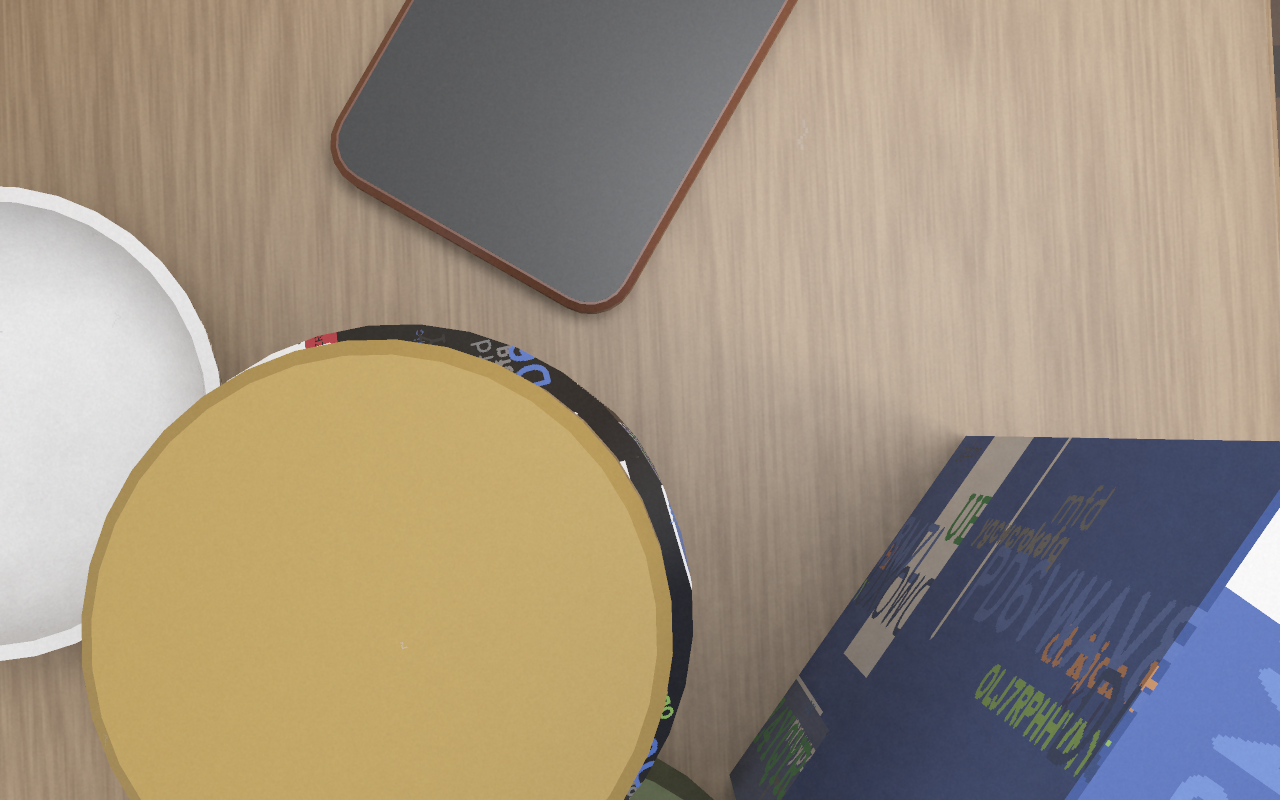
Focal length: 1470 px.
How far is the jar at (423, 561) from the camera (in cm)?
19.0
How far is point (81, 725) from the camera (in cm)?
31.7
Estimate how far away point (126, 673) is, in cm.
18.1
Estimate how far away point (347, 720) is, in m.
0.181
